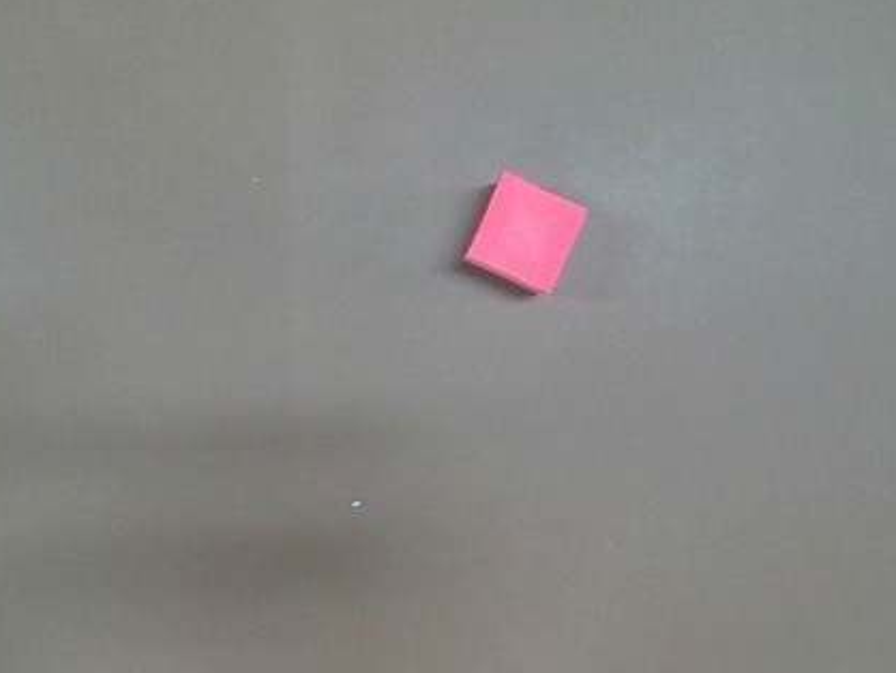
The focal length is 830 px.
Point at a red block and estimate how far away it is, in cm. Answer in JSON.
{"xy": [528, 230], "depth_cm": 54.4}
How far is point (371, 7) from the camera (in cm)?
56.9
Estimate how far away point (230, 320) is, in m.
0.608
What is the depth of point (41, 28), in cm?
57.3
